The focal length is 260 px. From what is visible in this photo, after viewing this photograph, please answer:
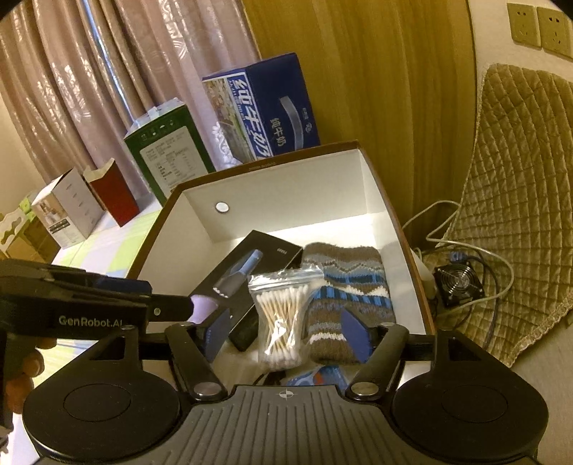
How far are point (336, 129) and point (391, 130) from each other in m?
0.132

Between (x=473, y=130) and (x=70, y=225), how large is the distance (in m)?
1.083

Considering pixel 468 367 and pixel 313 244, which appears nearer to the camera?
pixel 468 367

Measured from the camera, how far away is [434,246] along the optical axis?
663 mm

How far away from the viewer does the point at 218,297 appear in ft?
0.883

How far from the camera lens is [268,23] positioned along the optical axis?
0.371 metres

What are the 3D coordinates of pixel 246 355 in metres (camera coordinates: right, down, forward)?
(-0.040, 0.110, 0.258)

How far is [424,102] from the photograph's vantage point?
0.479m

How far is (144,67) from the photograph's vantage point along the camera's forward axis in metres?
0.975

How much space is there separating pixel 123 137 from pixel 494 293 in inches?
67.35

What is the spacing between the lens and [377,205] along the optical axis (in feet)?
0.833

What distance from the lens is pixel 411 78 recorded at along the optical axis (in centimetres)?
44.4

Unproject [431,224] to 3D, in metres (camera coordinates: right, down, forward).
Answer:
(0.425, -0.067, 0.697)

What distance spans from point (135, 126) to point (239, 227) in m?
0.294

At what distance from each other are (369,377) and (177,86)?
4.728 ft

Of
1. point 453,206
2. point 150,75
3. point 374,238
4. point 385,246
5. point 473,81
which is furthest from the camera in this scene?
point 150,75

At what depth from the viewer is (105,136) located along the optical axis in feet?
3.875

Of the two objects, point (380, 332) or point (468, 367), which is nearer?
point (468, 367)

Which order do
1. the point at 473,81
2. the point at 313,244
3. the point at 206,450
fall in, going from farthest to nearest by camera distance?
the point at 473,81, the point at 313,244, the point at 206,450

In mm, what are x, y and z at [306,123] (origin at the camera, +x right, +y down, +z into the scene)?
(32, -194, 387)

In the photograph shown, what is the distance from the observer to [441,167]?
0.594 m

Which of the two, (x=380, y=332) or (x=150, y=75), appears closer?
(x=380, y=332)

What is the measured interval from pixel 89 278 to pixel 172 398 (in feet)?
0.591
